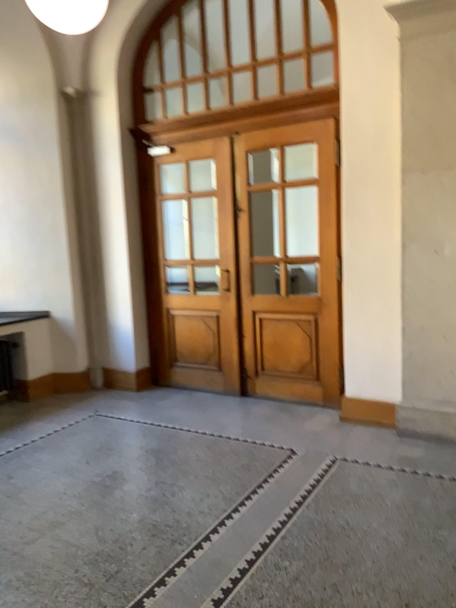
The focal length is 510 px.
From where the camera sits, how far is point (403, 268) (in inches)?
156

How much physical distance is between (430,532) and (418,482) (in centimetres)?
57

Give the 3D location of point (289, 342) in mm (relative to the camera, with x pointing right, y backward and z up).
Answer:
(611, -4949, -435)

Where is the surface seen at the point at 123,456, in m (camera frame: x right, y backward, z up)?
(-0.78, -3.81, -1.19)

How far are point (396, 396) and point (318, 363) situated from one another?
34.7 inches

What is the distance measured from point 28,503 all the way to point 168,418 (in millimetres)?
1594

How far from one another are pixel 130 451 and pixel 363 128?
10.3 feet

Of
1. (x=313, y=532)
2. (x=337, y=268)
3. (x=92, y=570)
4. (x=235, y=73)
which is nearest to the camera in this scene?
(x=92, y=570)

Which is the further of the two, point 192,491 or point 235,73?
point 235,73

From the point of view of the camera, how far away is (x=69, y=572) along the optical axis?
252cm

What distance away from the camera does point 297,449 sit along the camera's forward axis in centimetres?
380

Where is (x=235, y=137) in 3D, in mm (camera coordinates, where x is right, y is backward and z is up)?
(79, -4914, 1541)

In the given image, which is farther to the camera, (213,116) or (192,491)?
(213,116)

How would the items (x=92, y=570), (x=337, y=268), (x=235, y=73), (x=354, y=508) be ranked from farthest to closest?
(x=235, y=73)
(x=337, y=268)
(x=354, y=508)
(x=92, y=570)

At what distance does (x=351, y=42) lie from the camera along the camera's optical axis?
404cm

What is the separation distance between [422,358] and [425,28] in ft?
7.94

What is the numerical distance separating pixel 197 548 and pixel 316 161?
129 inches

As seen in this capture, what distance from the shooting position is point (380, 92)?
13.0 feet

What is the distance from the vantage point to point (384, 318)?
165 inches

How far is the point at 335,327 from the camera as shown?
466 cm

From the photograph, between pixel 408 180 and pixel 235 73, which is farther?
pixel 235 73

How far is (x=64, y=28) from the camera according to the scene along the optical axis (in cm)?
313

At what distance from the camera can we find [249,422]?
4.40 m
